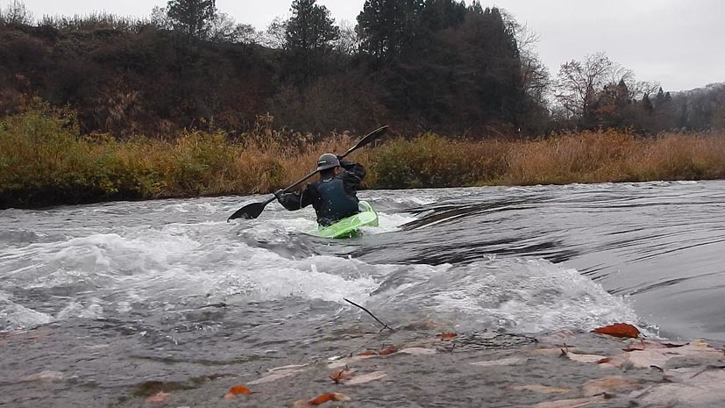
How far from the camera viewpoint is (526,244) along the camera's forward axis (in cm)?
571

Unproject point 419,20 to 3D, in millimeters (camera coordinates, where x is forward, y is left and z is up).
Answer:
(40188, -3703, 11907)

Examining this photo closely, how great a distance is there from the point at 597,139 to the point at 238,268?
13166 millimetres

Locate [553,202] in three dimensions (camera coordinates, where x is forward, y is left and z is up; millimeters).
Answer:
(9805, -3030, 28)

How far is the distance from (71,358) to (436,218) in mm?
6052

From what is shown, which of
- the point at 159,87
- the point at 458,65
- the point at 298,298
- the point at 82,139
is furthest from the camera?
the point at 458,65

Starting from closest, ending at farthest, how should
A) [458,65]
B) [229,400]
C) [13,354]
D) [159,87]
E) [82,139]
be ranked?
[229,400] < [13,354] < [82,139] < [159,87] < [458,65]

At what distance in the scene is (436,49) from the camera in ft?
132

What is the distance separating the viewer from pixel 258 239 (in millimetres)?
5965

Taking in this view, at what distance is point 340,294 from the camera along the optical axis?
153 inches

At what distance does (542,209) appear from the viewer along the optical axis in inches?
344

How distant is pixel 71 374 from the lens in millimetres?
2586

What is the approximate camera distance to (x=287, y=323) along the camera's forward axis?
333 cm

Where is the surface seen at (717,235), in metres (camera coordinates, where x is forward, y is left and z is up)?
(5.46, -3.14, -0.28)

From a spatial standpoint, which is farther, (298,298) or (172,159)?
(172,159)

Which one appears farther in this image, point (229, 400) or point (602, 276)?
point (602, 276)

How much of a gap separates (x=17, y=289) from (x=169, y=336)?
1.65m

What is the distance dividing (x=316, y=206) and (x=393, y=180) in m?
7.85

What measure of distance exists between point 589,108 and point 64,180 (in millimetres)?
35751

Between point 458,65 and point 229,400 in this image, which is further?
point 458,65

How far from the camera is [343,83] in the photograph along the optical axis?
3631 centimetres

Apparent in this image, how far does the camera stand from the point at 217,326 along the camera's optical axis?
3.31 m

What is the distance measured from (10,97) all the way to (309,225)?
25.6 meters
